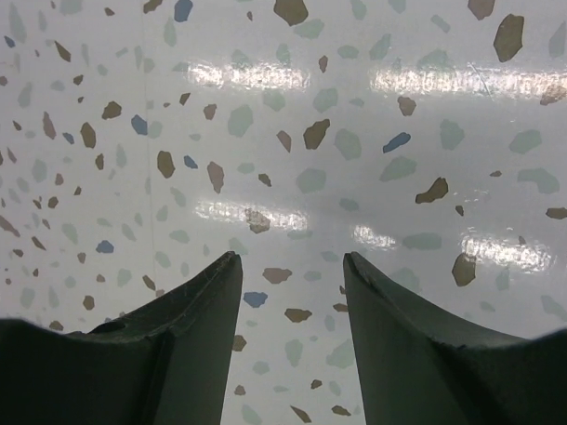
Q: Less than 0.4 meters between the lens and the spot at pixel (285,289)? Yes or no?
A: Yes.
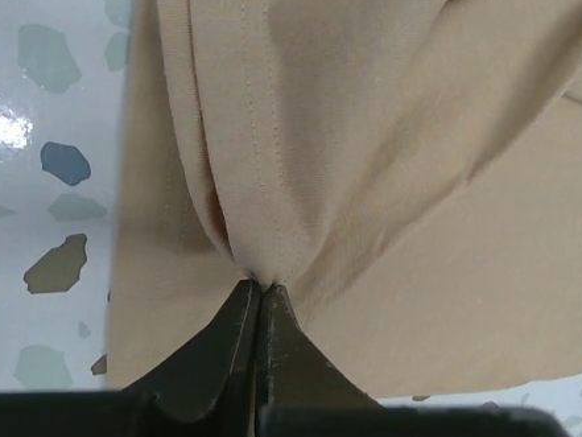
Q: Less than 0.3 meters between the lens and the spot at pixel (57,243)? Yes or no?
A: Yes.
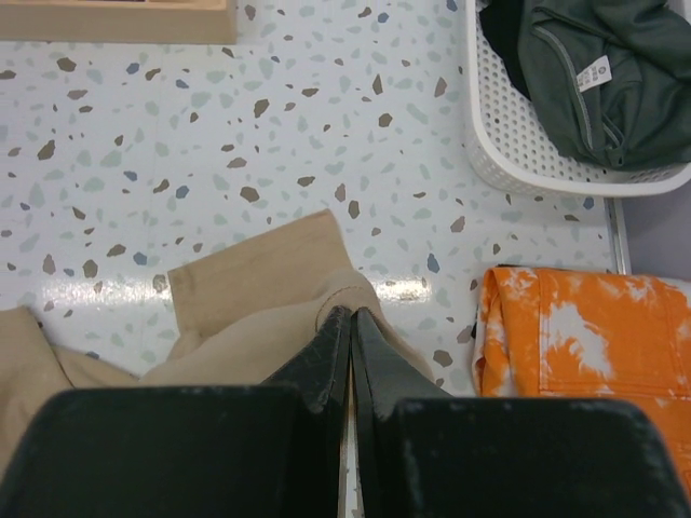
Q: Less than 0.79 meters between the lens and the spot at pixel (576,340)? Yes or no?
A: Yes.
